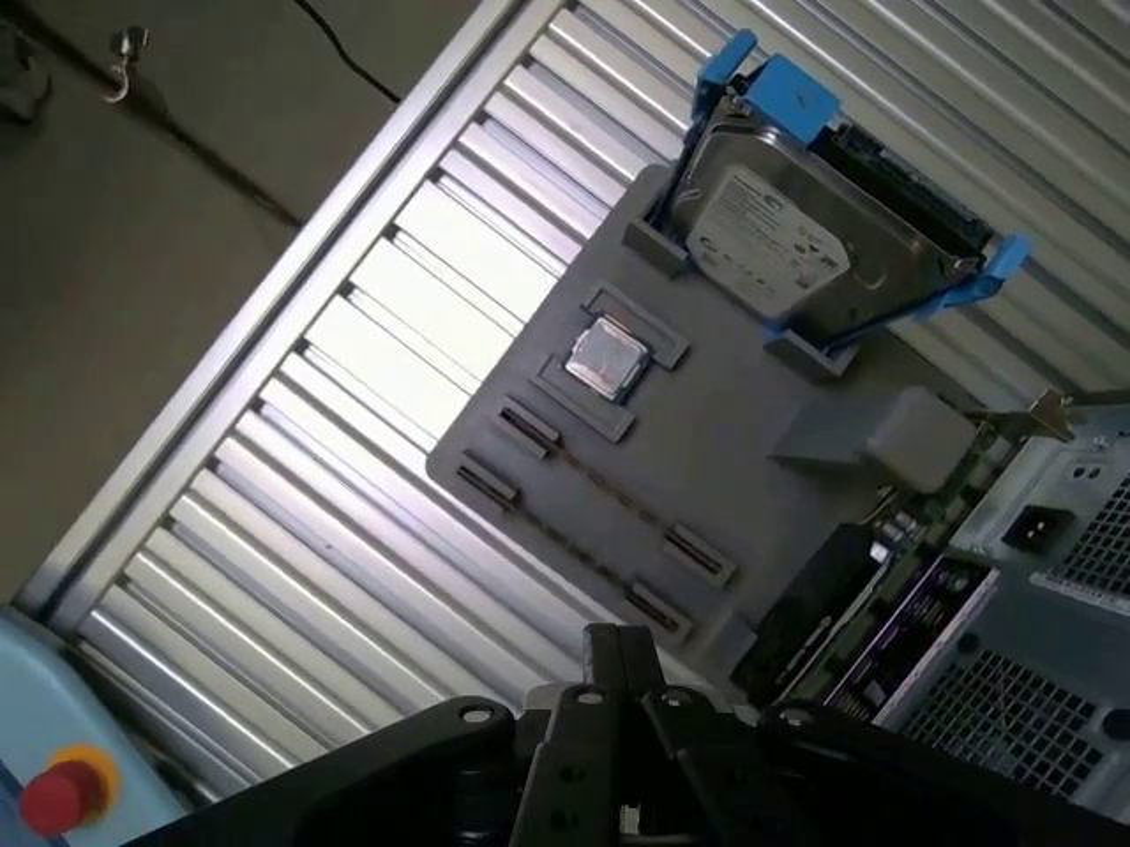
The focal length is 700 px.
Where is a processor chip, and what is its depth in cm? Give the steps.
Pixel: (606, 360)
Edge pixels: (578, 337), (635, 379)
Size in pixels = sqrt((635 - 578)^2 + (379 - 337)^2) = 71 px
Actual size: about 3.6 cm
Depth = focal length * actual size / size in pixels = 700 * 3.6 / 71 = 35.5 cm
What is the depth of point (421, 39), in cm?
103.1
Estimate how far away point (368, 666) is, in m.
0.372
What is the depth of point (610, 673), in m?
0.130
